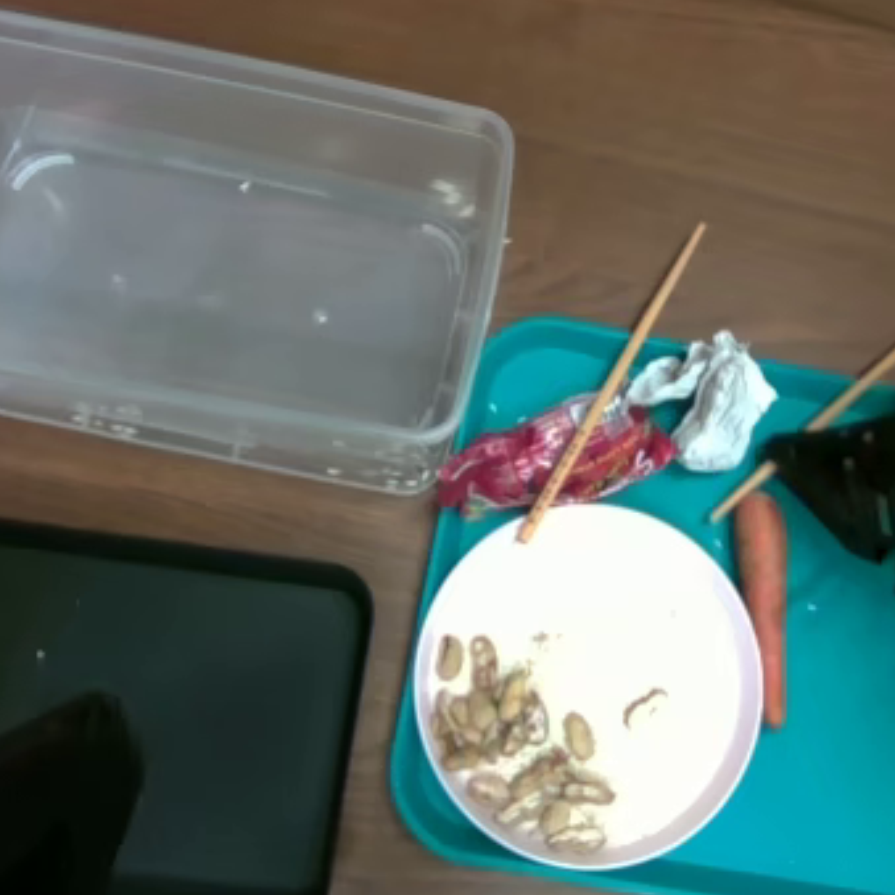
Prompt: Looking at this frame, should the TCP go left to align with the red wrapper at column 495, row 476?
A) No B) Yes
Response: B)

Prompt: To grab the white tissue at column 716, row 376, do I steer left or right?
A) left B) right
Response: B)

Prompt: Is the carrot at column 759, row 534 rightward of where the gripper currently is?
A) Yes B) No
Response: A)

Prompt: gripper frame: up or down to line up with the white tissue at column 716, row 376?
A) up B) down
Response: B)

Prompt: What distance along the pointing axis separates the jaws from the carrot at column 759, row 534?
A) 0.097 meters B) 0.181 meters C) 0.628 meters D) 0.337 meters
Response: D)

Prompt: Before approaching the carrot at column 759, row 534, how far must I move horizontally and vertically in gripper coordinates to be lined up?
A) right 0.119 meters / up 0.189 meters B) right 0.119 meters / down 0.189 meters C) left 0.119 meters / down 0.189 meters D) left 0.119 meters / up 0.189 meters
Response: B)

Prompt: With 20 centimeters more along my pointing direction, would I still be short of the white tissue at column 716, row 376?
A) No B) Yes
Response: B)

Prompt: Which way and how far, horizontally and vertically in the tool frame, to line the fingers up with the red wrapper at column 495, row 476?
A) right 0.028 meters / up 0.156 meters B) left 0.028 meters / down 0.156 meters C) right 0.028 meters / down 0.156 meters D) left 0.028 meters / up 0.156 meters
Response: B)

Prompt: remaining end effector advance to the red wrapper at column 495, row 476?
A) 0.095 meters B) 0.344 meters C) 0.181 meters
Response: B)

